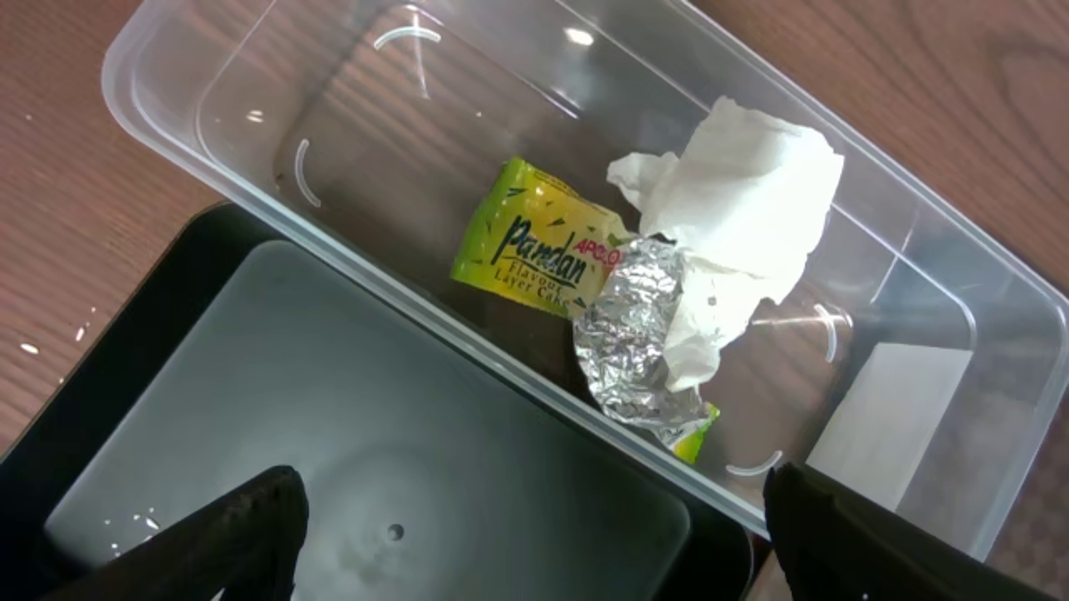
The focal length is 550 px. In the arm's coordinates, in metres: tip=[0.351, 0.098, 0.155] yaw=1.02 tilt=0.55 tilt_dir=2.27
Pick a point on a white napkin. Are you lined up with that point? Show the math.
White napkin: pixel (732, 199)
Where the gripper would land: (470, 395)
Gap right in the picture: about 0.092 m
Gap up in the picture: about 0.080 m
Picture right, in the arm's axes = (cos(yaw), sin(yaw)) = (cos(1.02), sin(1.02)) = (0.523, 0.852)
Picture up, in the arm's axes = (-sin(yaw), cos(yaw)) = (-0.852, 0.523)
Move = gap right * picture right + gap up * picture up = 0.092 * (0.523, 0.852) + 0.080 * (-0.852, 0.523) = (-0.020, 0.120) m
New position = tip + move = (0.351, 0.098) + (-0.020, 0.120) = (0.331, 0.218) m
Distance to move = sqrt((-0.020)^2 + 0.120^2) = 0.122 m
Lined up (within 0.02 m)? 0.122 >= 0.02, so no
